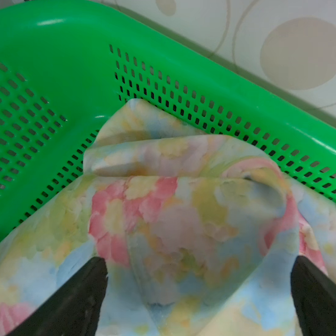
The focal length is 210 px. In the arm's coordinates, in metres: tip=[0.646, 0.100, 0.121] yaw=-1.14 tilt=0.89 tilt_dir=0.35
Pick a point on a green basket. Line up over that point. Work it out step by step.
Green basket: pixel (33, 48)
Where the gripper would land: (194, 270)
Error right in the image ≈ -0.116 m
Error up in the image ≈ 0.133 m
Image right, in the arm's axes = (cos(yaw), sin(yaw)) = (cos(-1.14), sin(-1.14)) = (0.418, -0.909)
Image up, in the arm's axes = (-sin(yaw), cos(yaw)) = (0.909, 0.418)
Move = error right · image right + error up · image up = -0.116 · (0.418, -0.909) + 0.133 · (0.909, 0.418) = (0.072, 0.161) m
Target = tip + move = (0.646, 0.100) + (0.072, 0.161) = (0.718, 0.261) m
Length of the move = √(0.072² + 0.161²) = 0.176 m
Lined up before the move (within 0.02 m)? 0.176 ≥ 0.02, so no
